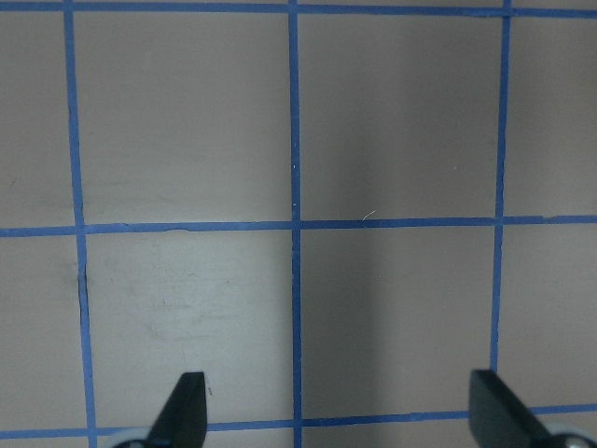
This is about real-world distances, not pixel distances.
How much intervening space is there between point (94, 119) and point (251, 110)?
0.17 m

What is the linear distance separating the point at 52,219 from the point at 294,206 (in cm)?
26.9

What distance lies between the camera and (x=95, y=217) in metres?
0.48

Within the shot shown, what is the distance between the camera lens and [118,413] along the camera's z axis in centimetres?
50.4

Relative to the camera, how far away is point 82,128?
1.547 feet

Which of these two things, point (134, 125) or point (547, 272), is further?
point (547, 272)

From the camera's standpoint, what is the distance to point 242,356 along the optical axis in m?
0.51

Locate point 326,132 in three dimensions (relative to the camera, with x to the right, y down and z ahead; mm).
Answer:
(27, -103, 489)

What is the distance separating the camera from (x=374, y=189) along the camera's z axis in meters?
0.50

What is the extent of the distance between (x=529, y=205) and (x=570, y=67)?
16.7 cm

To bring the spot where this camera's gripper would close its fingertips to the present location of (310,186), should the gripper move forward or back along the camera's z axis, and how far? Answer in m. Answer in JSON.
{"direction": "forward", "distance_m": 0.333}

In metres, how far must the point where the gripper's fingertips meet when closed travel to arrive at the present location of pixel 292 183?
0.35

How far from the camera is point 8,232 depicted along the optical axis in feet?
1.56

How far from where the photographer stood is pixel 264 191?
491mm

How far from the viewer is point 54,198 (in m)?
0.48

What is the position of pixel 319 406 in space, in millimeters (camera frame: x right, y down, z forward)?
(20, 220, 519)

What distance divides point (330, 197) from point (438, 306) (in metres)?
0.18

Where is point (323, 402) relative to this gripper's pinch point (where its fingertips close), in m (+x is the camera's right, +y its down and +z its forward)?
(0.013, 0.157, 0.358)

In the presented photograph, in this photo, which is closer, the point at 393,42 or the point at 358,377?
the point at 393,42

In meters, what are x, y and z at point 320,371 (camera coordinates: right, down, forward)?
(0.021, 0.176, 0.515)

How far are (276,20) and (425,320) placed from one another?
38.6cm

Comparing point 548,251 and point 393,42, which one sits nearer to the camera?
point 393,42

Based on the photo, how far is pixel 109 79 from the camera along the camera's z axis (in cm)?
46.9

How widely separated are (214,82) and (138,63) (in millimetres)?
83

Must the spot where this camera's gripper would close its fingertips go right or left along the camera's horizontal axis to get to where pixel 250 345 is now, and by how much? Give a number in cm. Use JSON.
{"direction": "left", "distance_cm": 7.3}
